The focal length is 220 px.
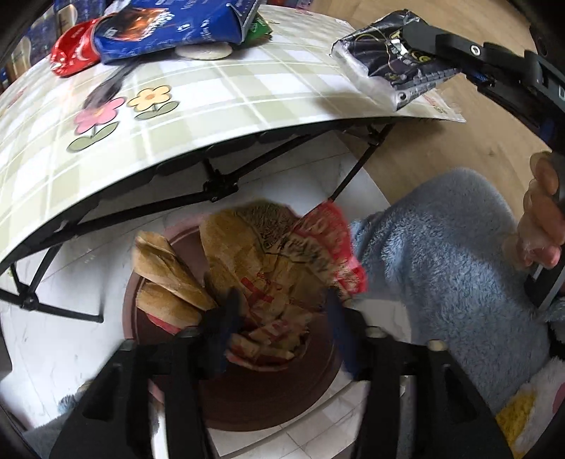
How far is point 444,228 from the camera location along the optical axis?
7.45 inches

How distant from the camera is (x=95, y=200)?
7.6cm

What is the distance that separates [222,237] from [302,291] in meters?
0.055

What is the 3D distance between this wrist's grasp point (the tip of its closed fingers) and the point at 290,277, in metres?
0.019

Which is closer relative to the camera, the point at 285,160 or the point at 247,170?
the point at 247,170

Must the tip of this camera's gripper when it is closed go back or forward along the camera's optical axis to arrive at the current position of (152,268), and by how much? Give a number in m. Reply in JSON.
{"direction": "back", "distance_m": 0.020}

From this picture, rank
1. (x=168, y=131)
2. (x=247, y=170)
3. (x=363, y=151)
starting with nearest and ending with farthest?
1. (x=168, y=131)
2. (x=247, y=170)
3. (x=363, y=151)

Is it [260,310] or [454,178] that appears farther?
[454,178]

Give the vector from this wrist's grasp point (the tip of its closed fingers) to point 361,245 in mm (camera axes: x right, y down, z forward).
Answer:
(138, -16, 221)

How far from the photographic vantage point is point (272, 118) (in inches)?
4.48

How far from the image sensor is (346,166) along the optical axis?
0.827m

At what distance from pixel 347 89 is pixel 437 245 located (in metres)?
0.185

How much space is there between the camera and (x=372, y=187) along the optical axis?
0.824 m

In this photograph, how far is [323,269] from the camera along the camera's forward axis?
11.9 cm

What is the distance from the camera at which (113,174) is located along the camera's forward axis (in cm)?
7.6

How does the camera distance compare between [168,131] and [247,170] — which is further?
[247,170]

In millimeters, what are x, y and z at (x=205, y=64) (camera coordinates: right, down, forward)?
(-60, -136, 126)

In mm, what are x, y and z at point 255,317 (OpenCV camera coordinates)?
(-15, 47, 118)

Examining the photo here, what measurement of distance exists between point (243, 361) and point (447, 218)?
239 millimetres

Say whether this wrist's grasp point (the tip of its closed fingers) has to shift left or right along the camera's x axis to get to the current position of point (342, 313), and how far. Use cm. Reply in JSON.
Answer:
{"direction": "right", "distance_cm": 2.8}

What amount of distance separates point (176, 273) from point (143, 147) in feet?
0.237

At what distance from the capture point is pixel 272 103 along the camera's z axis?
120 mm

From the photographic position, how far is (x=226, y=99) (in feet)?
0.368

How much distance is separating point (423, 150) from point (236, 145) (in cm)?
74.4

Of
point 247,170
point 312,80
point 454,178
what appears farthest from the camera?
point 247,170

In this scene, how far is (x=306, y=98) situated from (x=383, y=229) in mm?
231

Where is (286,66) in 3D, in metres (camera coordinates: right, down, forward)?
(0.005, -0.149, 0.151)
